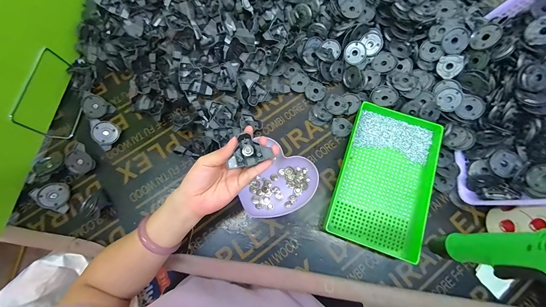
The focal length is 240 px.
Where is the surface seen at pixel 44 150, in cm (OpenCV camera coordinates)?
(-42.7, -0.6, 44.7)

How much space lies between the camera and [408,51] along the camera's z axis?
1.516ft

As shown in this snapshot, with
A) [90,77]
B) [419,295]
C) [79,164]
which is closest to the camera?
[419,295]

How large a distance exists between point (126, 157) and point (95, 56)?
215 mm

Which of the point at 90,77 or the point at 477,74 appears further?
the point at 90,77

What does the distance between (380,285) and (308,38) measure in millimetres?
473

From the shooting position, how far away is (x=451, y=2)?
17.55 inches

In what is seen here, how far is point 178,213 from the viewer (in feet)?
1.059

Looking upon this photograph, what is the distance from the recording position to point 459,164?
0.431 meters

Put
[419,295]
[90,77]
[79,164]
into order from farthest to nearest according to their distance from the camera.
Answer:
[90,77] > [79,164] > [419,295]

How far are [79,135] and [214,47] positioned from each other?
31.8 cm

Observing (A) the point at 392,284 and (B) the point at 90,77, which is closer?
(A) the point at 392,284

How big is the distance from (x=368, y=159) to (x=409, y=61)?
21.0 cm

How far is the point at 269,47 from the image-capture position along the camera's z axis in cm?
48.5

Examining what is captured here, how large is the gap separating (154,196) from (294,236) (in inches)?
10.21

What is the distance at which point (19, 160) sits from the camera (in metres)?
0.490

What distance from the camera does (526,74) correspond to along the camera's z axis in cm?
37.8

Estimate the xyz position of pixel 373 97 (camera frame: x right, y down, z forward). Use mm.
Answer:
(189, -105, 450)

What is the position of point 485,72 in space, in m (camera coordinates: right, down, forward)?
(0.368, -0.140, 0.413)

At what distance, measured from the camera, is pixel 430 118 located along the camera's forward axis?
1.429 feet

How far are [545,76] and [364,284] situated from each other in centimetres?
43.3

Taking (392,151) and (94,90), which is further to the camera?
(94,90)

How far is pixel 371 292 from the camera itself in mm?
383
